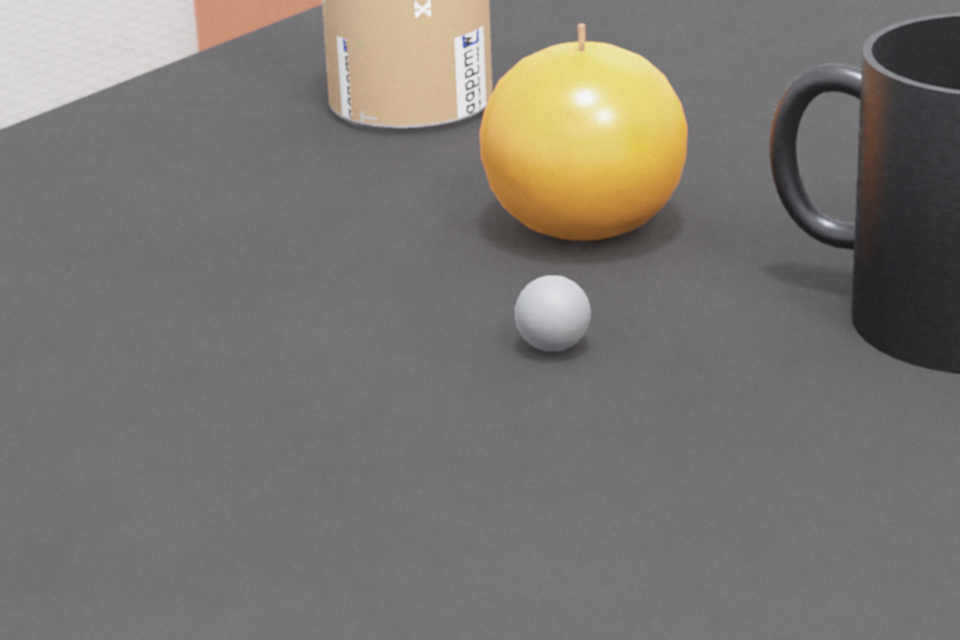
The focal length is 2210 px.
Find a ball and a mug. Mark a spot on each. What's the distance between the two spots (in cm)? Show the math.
Ball: at (552, 313), depth ≈ 76.1 cm
Mug: at (893, 186), depth ≈ 73.9 cm
Gap in the image plane ≈ 12.1 cm
Depth gap = 76.1 - 73.9 = 2.2 cm
Total distance = √(gap in the image plane² + depth gap²) = √(12.1² + 2.2²) = 12.3 cm
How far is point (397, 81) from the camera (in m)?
0.962
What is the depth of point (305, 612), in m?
0.633
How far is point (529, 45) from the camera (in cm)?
107.8
